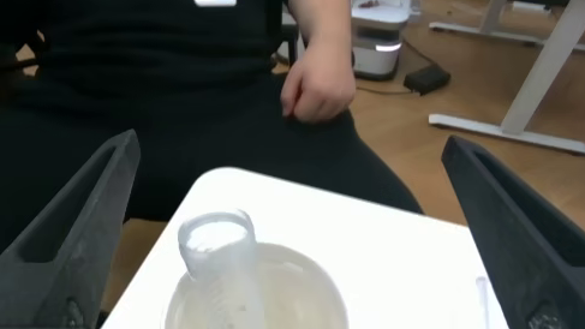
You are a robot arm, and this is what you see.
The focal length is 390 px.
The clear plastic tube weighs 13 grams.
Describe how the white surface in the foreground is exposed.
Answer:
The white surface is very bright and looks overexposed, with little detail visible on it.
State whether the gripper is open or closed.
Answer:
The gripper is open, with its two dark jaws spread wide apart.
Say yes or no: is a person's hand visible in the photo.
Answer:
Yes, a person's hand is resting on their dark-clothed leg.
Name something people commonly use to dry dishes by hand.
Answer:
People commonly use a tea towel to dry dishes by hand.
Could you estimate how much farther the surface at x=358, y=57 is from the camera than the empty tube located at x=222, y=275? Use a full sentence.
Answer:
The surface at x=358, y=57 is farther from the camera than the empty tube located at x=222, y=275 by 1.61 m.
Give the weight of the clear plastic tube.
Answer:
The clear plastic tube weighs 13 grams.
